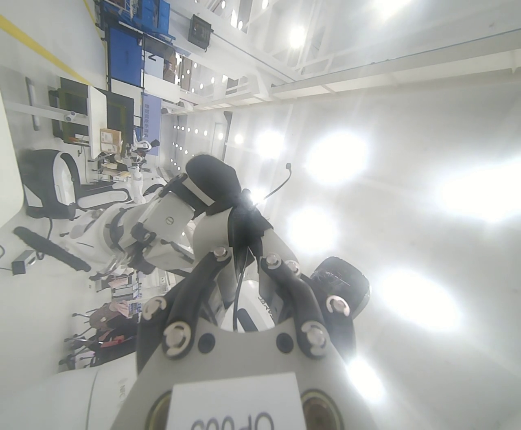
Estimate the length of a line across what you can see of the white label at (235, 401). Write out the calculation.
Physical size ≈ 3.5 cm
Opposite edges: (171, 401), (300, 401)
Size in pixels = 300 − 171 = 129 px
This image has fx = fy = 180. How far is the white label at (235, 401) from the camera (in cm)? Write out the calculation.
Distance from the camera = focal length × physical size ÷ size in pixels = 180 × 3.5 ÷ 129 = 4.9 cm
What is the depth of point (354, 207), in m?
3.784
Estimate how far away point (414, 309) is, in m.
3.117
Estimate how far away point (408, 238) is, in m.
3.138
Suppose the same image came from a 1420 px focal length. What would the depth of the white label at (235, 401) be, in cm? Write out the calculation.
Distance from the camera = focal length × physical size ÷ size in pixels = 1420 × 3.5 ÷ 129 = 38.5 cm
